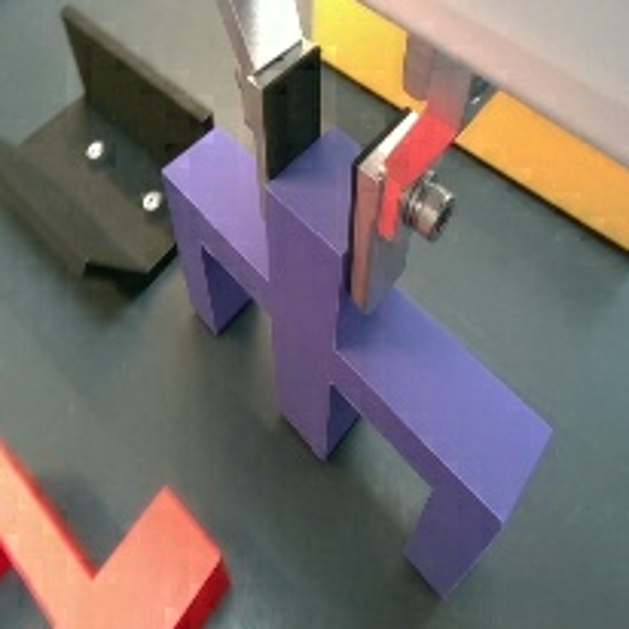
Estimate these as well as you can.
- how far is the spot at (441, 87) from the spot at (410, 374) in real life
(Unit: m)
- About 0.077 meters.
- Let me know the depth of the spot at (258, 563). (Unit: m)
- About 0.192 meters.
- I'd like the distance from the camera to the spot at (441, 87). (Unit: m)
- About 0.106 meters.
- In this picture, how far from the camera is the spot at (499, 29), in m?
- About 0.067 meters.
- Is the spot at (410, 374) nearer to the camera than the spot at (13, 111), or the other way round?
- The spot at (410, 374).
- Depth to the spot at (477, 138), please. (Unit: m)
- About 0.294 meters.
